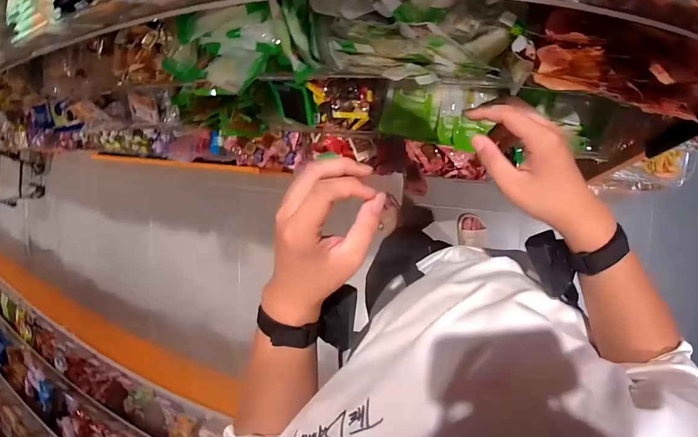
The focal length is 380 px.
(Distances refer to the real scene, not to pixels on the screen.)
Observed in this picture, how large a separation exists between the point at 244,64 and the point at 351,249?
0.327m

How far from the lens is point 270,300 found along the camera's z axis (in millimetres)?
347

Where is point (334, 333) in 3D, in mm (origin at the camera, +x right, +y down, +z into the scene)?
(-17, 123, 387)

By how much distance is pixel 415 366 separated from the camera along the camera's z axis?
29.2 centimetres

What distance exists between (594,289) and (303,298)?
0.920 ft

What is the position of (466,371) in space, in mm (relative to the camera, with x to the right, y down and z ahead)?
(93, 128, 278)

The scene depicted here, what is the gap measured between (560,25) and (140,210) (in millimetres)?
2150

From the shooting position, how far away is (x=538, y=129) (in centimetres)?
28.4

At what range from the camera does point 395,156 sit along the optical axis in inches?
37.37

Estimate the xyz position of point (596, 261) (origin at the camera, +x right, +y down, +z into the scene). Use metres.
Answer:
(0.232, 0.046, 0.297)

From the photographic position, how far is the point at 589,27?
11.28 inches

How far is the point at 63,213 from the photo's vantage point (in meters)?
2.128

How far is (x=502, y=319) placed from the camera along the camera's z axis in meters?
0.322

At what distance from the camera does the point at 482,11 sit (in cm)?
33.5

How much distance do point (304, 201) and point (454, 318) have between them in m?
0.176

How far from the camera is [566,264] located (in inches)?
12.98
